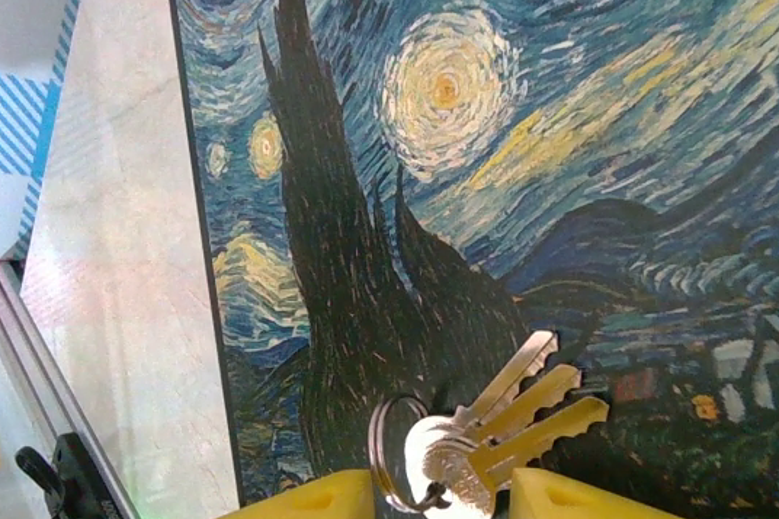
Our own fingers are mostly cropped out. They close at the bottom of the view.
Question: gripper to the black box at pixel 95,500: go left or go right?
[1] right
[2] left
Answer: 2

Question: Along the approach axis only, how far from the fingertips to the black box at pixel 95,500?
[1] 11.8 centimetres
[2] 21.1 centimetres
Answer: 2

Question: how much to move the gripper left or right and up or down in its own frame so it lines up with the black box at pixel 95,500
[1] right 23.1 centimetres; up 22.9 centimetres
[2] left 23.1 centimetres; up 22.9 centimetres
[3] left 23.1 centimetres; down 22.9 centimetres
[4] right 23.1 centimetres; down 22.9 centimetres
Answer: 3

